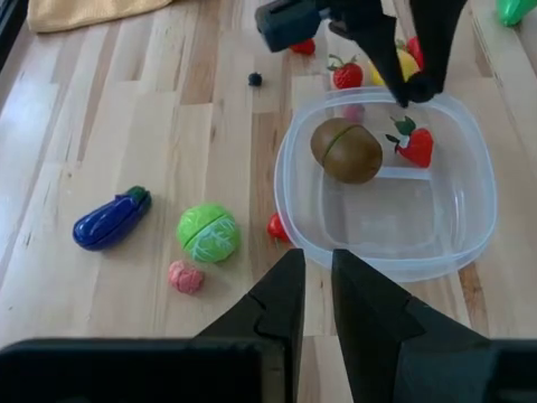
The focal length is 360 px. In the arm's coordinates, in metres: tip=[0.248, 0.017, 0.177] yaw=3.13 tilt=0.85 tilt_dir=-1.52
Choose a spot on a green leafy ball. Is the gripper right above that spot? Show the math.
Green leafy ball: pixel (206, 233)
Where the gripper would land: (326, 349)
Offset right in the picture ~ -0.092 m
Offset up in the picture ~ 0.084 m
Picture right, in the arm's axes = (cos(yaw), sin(yaw)) = (cos(3.13), sin(3.13)) = (-1.000, 0.012)
Picture up, in the arm's axes = (-sin(yaw), cos(yaw)) = (-0.012, -1.000)
Move = offset right * picture right + offset up * picture up = -0.092 * (-1.000, 0.012) + 0.084 * (-0.012, -1.000) = (0.091, -0.085) m
Target = tip + move = (0.248, 0.017) + (0.091, -0.085) = (0.339, -0.068) m
Distance to move = sqrt(0.091**2 + (-0.085)**2) = 0.125 m
Lined up (within 0.02 m)? 0.125 >= 0.02, so no
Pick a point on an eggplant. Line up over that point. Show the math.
Eggplant: pixel (110, 216)
Where the gripper would land: (326, 349)
Offset right in the picture ~ -0.182 m
Offset up in the picture ~ 0.106 m
Picture right, in the arm's axes = (cos(yaw), sin(yaw)) = (cos(3.13), sin(3.13)) = (-1.000, 0.012)
Picture up, in the arm's axes = (-sin(yaw), cos(yaw)) = (-0.012, -1.000)
Move = offset right * picture right + offset up * picture up = -0.182 * (-1.000, 0.012) + 0.106 * (-0.012, -1.000) = (0.181, -0.108) m
Target = tip + move = (0.248, 0.017) + (0.181, -0.108) = (0.429, -0.091) m
Distance to move = sqrt(0.181**2 + (-0.108)**2) = 0.211 m
Lined up to begin with (within 0.02 m)? 0.211 >= 0.02, so no
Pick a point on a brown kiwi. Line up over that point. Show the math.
Brown kiwi: pixel (347, 151)
Where the gripper would land: (326, 349)
Offset right in the picture ~ 0.026 m
Offset up in the picture ~ 0.154 m
Picture right, in the arm's axes = (cos(yaw), sin(yaw)) = (cos(3.13), sin(3.13)) = (-1.000, 0.012)
Picture up, in the arm's axes = (-sin(yaw), cos(yaw)) = (-0.012, -1.000)
Move = offset right * picture right + offset up * picture up = 0.026 * (-1.000, 0.012) + 0.154 * (-0.012, -1.000) = (-0.028, -0.154) m
Target = tip + move = (0.248, 0.017) + (-0.028, -0.154) = (0.220, -0.137) m
Distance to move = sqrt((-0.028)**2 + (-0.154)**2) = 0.157 m
Lined up to begin with (within 0.02 m)? 0.157 >= 0.02, so no
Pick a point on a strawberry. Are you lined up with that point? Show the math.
Strawberry: pixel (412, 141)
Where the gripper would land: (326, 349)
Offset right in the picture ~ 0.088 m
Offset up in the picture ~ 0.174 m
Picture right, in the arm's axes = (cos(yaw), sin(yaw)) = (cos(3.13), sin(3.13)) = (-1.000, 0.012)
Picture up, in the arm's axes = (-sin(yaw), cos(yaw)) = (-0.012, -1.000)
Move = offset right * picture right + offset up * picture up = 0.088 * (-1.000, 0.012) + 0.174 * (-0.012, -1.000) = (-0.090, -0.173) m
Target = tip + move = (0.248, 0.017) + (-0.090, -0.173) = (0.158, -0.156) m
Distance to move = sqrt((-0.090)**2 + (-0.173)**2) = 0.195 m
Lined up (within 0.02 m)? 0.195 >= 0.02, so no
